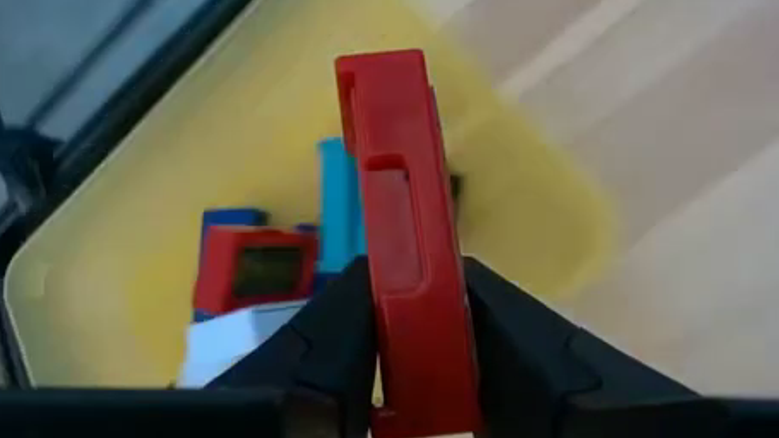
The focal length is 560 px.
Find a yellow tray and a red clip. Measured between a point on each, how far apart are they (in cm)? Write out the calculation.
Yellow tray: at (117, 255), depth ≈ 34.6 cm
Red clip: at (398, 231), depth ≈ 8.7 cm
Gap across the image ≈ 16.2 cm
Depth gap = 34.6 - 8.7 = 25.9 cm
Distance = sqrt(gap across the image^2 + depth gap^2) = sqrt(16.2^2 + 25.9^2) = 30.5 cm
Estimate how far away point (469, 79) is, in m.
0.278
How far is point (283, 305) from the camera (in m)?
0.225
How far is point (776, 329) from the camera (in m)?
0.202
